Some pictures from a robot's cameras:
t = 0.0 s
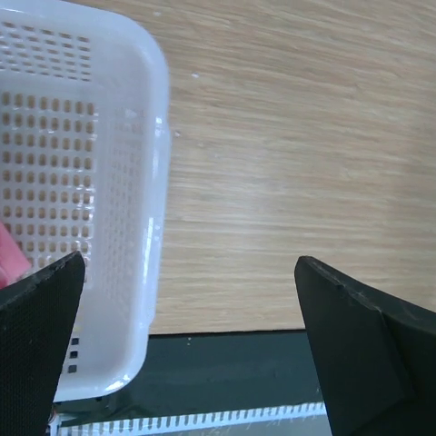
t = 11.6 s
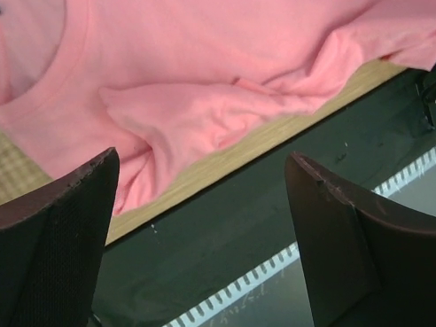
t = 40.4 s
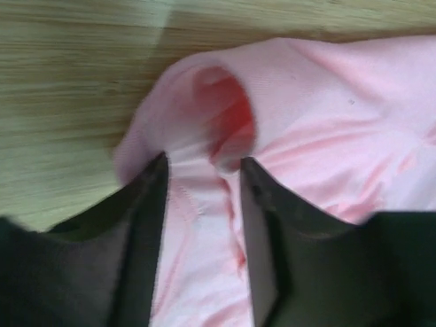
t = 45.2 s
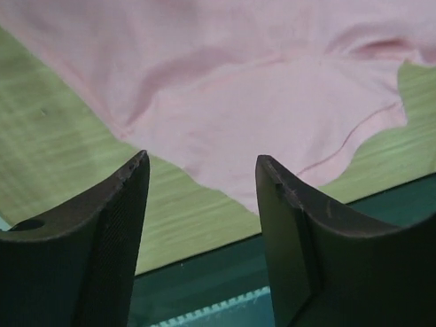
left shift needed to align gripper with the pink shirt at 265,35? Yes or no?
No

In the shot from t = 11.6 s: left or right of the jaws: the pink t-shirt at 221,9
Right

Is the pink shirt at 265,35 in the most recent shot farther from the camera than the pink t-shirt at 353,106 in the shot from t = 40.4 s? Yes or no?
Yes

